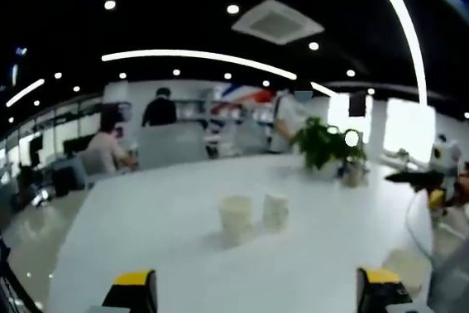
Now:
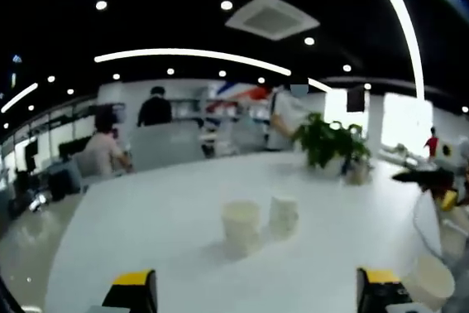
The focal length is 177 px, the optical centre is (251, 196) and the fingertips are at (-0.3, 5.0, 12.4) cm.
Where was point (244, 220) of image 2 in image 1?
[239, 213]
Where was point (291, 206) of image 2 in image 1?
[283, 203]
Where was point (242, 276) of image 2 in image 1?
[238, 269]
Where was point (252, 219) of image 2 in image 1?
[246, 213]
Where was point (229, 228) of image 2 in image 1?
[226, 220]
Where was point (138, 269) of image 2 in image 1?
[139, 267]
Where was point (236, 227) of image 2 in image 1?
[232, 219]
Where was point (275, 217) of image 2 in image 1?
[268, 212]
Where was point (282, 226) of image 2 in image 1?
[274, 220]
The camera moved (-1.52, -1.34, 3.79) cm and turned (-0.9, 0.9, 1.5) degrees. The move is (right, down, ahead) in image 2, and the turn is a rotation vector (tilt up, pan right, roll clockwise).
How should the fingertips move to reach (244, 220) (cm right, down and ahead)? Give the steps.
In image 1: (239, 213)
Lens distortion: small
With the camera's turn undone = (239, 213) rotated by (0.9, -0.9, -1.5) degrees = (237, 211)
Shift in y = 211 − 220 = -9 px, too small to triangulate
Depth by eye ≈ 27.5 cm
Right of the camera = (x − centre x) × depth ÷ focal length = (244 − 251) × 27.5 ÷ 177 = -1.1 cm
Down from the camera = (y − centre y) × depth ÷ focal length = (220 − 196) × 27.5 ÷ 177 = 3.7 cm
From the fingertips = (right, down, depth) − fingertips = (-1.1, 3.7, 27.5) − (-0.3, 5.0, 12.4) = (-0.8, -1.3, 15.1) cm
Is that point where the fingertips would close? no
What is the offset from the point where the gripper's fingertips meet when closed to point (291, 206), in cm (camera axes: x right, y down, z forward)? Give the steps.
In image 1: (283, 203)
Lens distortion: small
With the camera's turn undone = (283, 203) rotated by (0.9, -0.9, -1.5) degrees = (280, 199)
Shift in x = 280 − 291 = -11 px
Pixels from centre = 280 − 251 = 29 px
Depth = (focal length × move right − pixels from centre × move ahead) ÷ shift = (177 × (-1.52) − 29 × 3.79) ÷ (-11) = (-269.04 − 109.91) ÷ (-11) = -378.95 ÷ (-11) = 34.4 cm
Right of the camera ≈ 8.0 cm
Down from the camera ≈ 2.1 cm
From the fingertips = (right, down, depth) − fingertips = (8.0, 2.1, 34.4) − (-0.3, 5.0, 12.4) = (8.3, -2.9, 22.0) cm
Is that point where the fingertips would close? no
